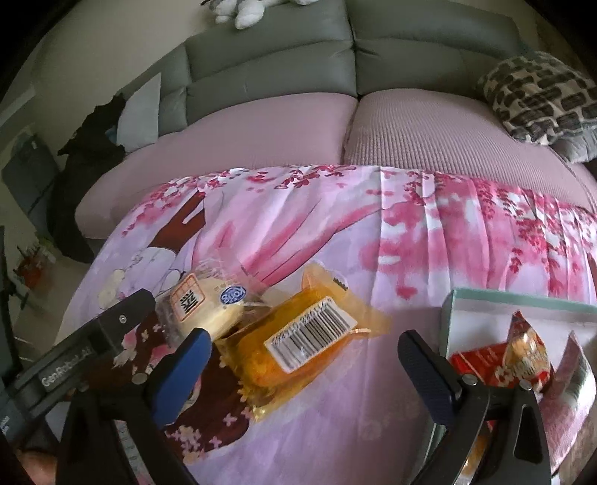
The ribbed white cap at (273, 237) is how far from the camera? I can't answer that: there isn't a ribbed white cap in the photo.
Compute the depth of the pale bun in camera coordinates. 14.3cm.
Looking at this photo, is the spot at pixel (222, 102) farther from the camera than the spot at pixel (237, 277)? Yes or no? Yes.
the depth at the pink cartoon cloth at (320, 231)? 22.2cm.
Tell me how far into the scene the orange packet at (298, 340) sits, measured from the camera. 12.2cm.
